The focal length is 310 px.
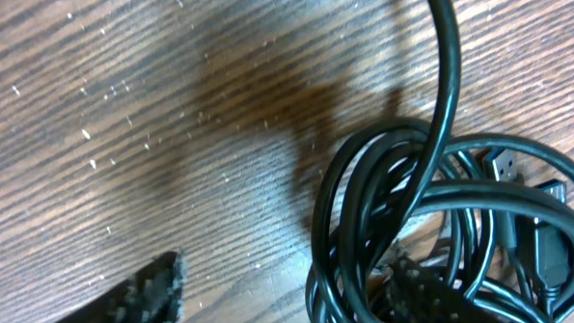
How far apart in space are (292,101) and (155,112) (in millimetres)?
45

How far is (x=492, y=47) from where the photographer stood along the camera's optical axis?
3.92 inches

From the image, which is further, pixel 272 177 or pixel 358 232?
pixel 272 177

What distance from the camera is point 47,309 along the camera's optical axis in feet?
0.446

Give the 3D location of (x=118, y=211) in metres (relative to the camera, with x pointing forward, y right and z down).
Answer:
(0.118, -0.063, 0.019)

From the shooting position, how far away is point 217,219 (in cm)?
12.1

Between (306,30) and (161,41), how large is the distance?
4.4cm

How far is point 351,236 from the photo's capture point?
0.087 meters

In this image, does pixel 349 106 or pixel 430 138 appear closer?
pixel 430 138

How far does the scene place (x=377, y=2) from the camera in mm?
93

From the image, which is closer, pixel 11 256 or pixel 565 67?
pixel 565 67

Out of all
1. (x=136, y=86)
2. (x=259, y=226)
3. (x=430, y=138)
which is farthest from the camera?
(x=259, y=226)

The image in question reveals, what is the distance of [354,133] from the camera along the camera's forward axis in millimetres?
109

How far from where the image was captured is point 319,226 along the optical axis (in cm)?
9.4

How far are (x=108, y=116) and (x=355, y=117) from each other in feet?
0.270

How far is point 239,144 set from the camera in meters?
0.109

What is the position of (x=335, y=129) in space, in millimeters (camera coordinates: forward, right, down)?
(108, 17, -11)

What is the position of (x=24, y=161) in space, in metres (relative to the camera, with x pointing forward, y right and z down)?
(0.109, -0.091, 0.000)

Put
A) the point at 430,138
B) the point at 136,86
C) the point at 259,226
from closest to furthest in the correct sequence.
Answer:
1. the point at 430,138
2. the point at 136,86
3. the point at 259,226

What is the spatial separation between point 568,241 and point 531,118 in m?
0.044

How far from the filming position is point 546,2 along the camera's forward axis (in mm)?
95

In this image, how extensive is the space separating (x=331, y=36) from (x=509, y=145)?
0.223 ft

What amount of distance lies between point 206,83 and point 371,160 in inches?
2.23
